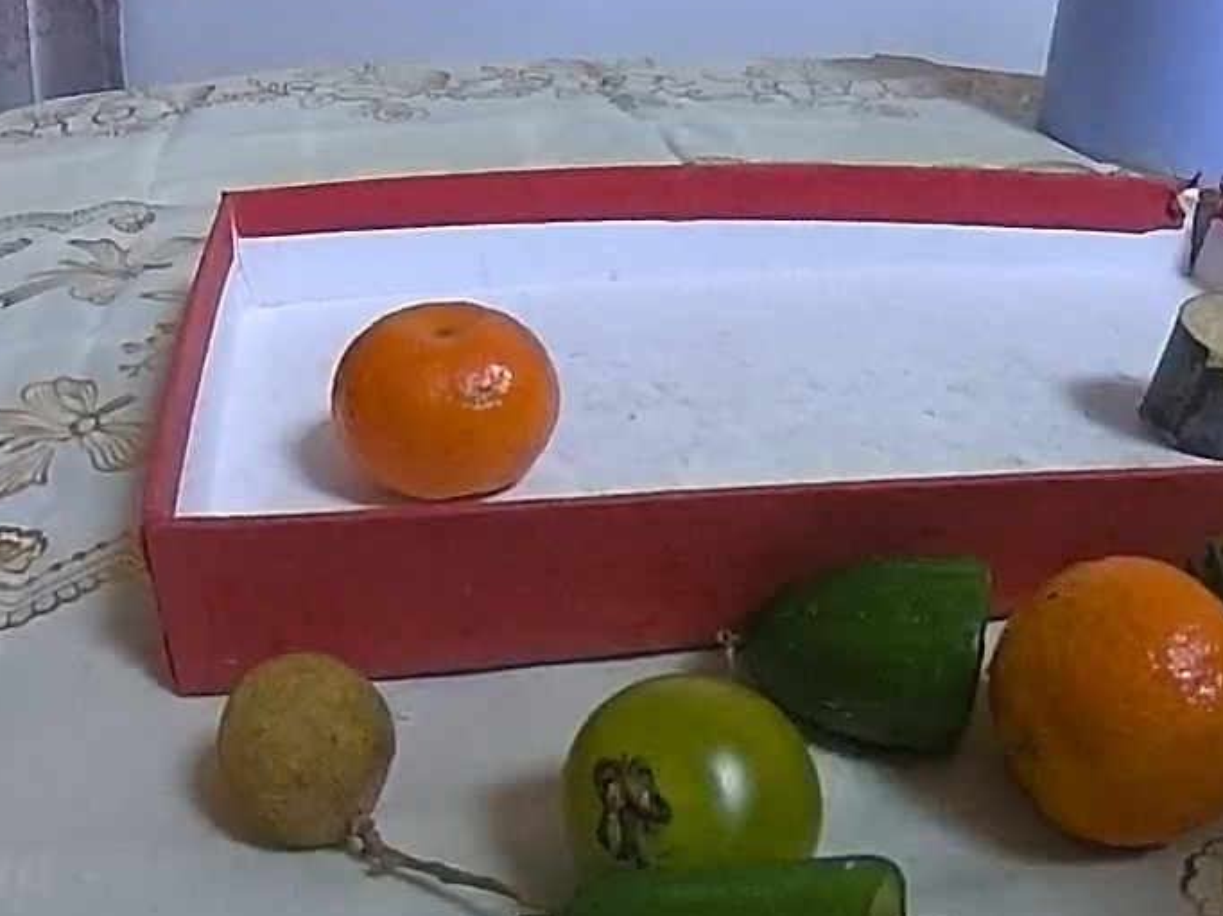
**Is the width of the brown longan greater than 38 mm? Format: JSON**
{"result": false}

**Horizontal direction for moving the green tomato seen at [691, 768] to the brown longan? (left/right)
Format: JSON**
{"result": "left"}

**Given the brown longan, is the tray seen at [598, 588] left or right of it in the image? Format: JSON**
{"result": "right"}

**In this photo, which way must the tray seen at [598, 588] travel vertically to reach the green tomato seen at [691, 768]: up or down? Format: JSON**
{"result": "down"}

**Relative to the tray seen at [598, 588], is the brown longan up or down in the image? Format: JSON**
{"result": "down"}

